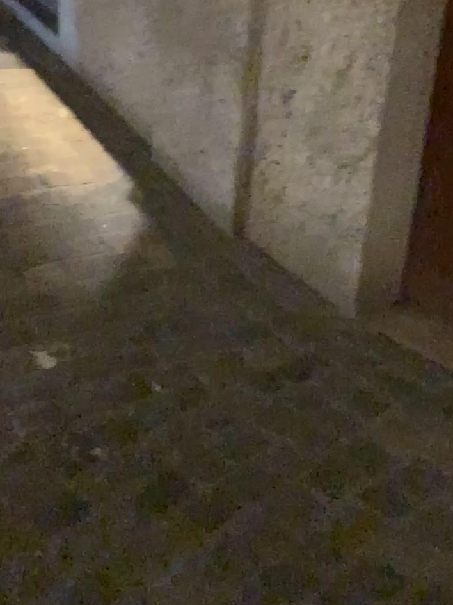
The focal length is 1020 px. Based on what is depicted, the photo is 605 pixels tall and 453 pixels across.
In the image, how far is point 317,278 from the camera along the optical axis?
2.54 meters

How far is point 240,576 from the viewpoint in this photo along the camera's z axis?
5.80 feet

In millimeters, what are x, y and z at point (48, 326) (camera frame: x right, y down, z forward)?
(-404, 52, 2370)

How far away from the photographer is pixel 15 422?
2.07 m

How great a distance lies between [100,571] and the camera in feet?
5.78

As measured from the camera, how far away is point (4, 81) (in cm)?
373

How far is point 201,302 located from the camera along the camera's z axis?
2.50 metres

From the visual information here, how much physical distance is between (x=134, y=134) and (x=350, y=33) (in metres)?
1.19

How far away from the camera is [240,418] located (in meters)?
2.12

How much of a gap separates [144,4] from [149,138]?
42cm

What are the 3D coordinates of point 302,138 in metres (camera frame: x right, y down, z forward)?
(0.19, -0.40, 2.48)

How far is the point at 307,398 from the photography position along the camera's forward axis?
219 centimetres

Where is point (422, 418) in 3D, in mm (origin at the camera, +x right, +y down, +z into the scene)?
(407, 238, 2147)

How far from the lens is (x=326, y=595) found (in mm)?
1736
